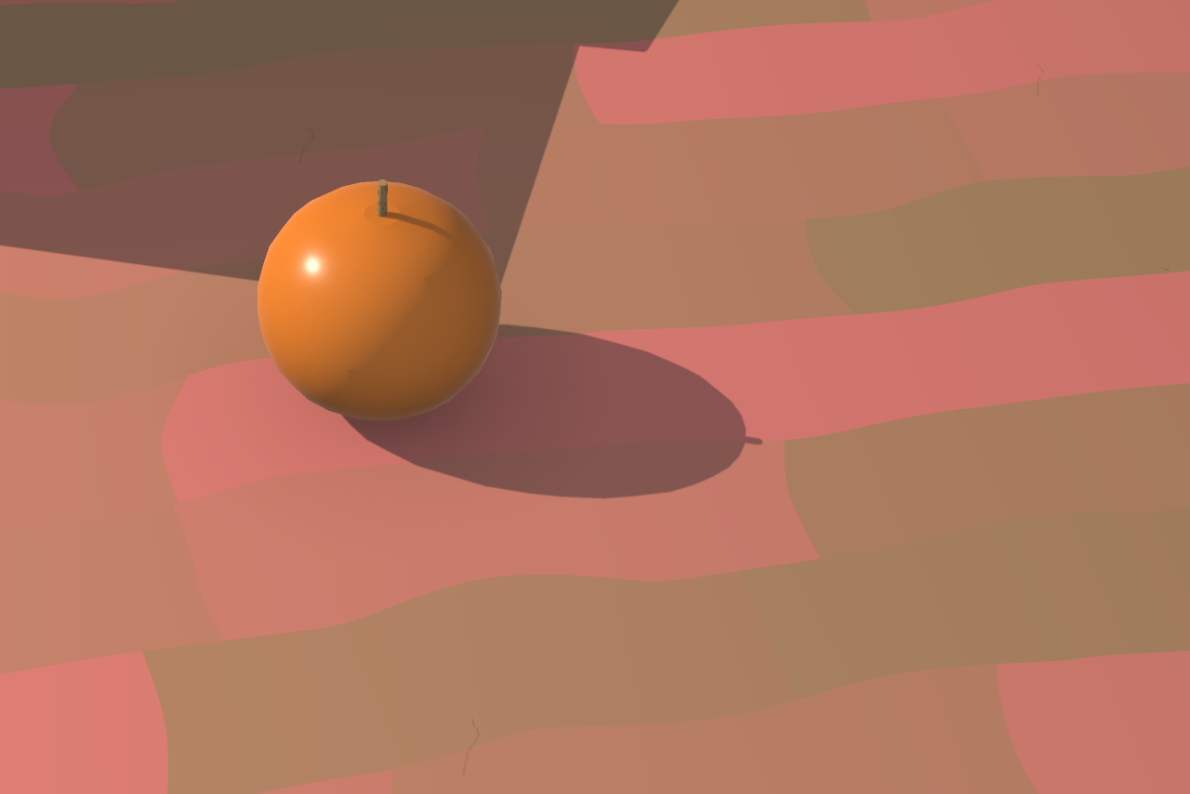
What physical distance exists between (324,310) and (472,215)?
0.376 feet

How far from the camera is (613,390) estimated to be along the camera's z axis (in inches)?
28.39

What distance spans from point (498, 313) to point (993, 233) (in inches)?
6.78

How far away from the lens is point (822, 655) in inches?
25.80

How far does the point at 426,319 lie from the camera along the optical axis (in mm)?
668

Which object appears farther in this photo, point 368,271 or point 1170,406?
point 1170,406

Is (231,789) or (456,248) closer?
(231,789)

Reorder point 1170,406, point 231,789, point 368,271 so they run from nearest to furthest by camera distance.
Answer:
1. point 231,789
2. point 368,271
3. point 1170,406

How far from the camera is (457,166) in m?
0.788

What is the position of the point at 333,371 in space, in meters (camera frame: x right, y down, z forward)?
(-0.066, -0.006, 0.672)

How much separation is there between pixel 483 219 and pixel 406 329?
0.111m

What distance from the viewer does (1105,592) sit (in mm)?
678

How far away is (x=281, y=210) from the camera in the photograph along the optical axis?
767 mm

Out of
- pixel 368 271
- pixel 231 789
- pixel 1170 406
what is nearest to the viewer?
pixel 231 789

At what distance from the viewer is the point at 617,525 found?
2.241 feet

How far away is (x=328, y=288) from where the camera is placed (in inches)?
26.24

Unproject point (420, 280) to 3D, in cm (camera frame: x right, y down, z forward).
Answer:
(-4.4, -2.9, 66.8)

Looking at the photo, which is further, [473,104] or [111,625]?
[473,104]

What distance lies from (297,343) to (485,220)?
113mm

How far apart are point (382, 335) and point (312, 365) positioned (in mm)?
22

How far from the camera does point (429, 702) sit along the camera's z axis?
635mm

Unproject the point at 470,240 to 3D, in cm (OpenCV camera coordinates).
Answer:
(-3.2, -4.0, 68.3)

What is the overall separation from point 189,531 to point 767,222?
0.677ft
